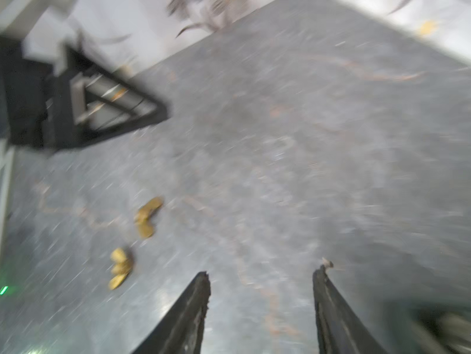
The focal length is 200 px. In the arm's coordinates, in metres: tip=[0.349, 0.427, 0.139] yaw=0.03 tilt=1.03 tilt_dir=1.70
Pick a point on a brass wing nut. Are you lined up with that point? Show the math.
Brass wing nut: at (146, 229)
Where the gripper would land if lowered straight down: (276, 296)
Offset right in the image ≈ -0.160 m
Offset up in the image ≈ 0.068 m
Image right, in the arm's axes = (cos(yaw), sin(yaw)) = (cos(0.03), sin(0.03)) = (1.000, 0.030)
Image up, in the arm's axes = (-sin(yaw), cos(yaw)) = (-0.030, 1.000)
Move = offset right × image right + offset up × image up = -0.160 × (1.000, 0.030) + 0.068 × (-0.030, 1.000) = (-0.162, 0.063) m
New position = tip + move = (0.349, 0.427) + (-0.162, 0.063) = (0.187, 0.490) m
Length of the move = √((-0.162)² + 0.063²) = 0.174 m
Lined up (within 0.02 m)? 0.174 ≥ 0.02, so no
